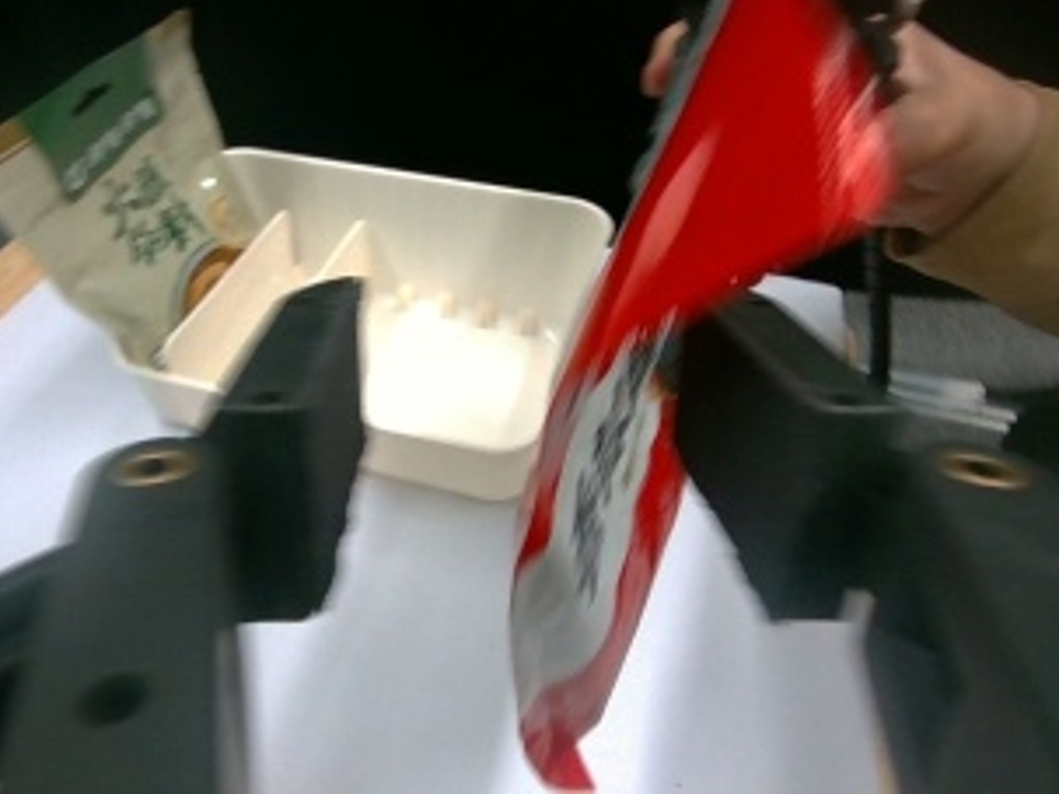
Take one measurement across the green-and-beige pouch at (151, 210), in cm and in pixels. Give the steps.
Physical span: about 12.0 cm
Edges: (64, 80), (204, 290)
Span in pixels = sqrt((204 - 64)^2 + (290 - 80)^2) = 252 px
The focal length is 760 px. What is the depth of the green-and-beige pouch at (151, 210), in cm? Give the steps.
Depth = focal length * physical span / span in pixels = 760 * 12.0 / 252 = 36.2 cm
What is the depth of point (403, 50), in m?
0.579
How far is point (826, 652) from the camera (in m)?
0.319
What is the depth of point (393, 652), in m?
0.321
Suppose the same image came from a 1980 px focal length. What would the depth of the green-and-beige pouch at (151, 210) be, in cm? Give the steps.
Depth = focal length * physical span / span in pixels = 1980 * 12.0 / 252 = 94.3 cm
